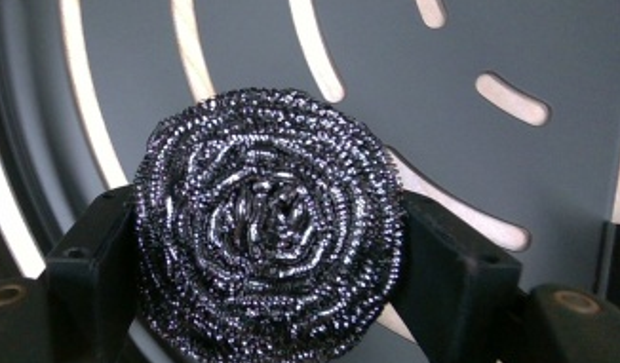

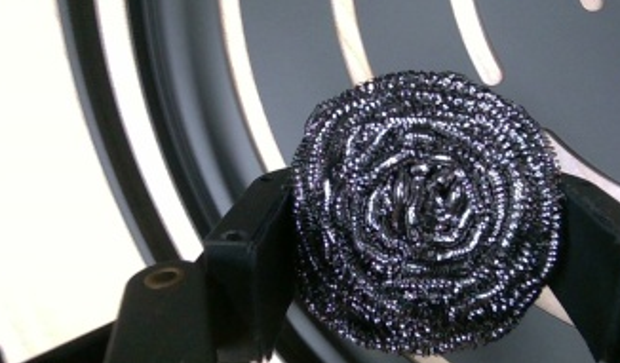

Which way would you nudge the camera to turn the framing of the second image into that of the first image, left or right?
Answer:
Right
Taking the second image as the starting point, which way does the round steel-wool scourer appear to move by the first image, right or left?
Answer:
Left
